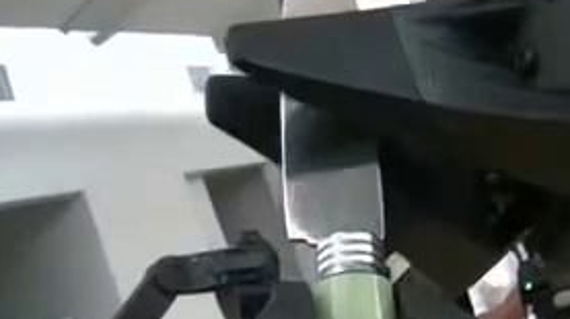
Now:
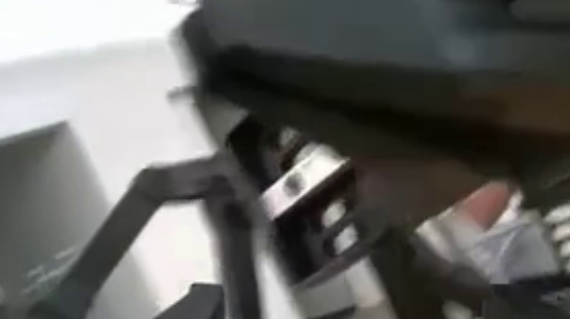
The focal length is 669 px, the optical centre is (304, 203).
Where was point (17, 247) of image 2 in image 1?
[13, 312]
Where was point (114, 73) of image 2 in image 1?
[136, 149]
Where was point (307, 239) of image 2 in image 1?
moved
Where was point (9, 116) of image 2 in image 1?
[27, 179]
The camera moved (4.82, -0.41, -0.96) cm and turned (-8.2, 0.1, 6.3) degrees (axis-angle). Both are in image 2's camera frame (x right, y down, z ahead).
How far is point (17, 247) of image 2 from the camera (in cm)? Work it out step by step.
Same point in image 1: (13, 312)
Lens distortion: small
Without the rotation = (13, 312) rotated by (8.2, -0.1, -6.3) degrees = (25, 246)
Shift in x = 25 - 17 = 8 px, too small to triangulate
Depth by eye ≈ 362.4 cm
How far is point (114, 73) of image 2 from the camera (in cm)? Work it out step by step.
Same point in image 1: (136, 149)
Lens distortion: small
Without the rotation = (136, 149) rotated by (8.2, -0.1, -6.3) degrees = (121, 70)
Shift in x = 121 - 114 = 7 px, too small to triangulate
Depth by eye ≈ 411.5 cm
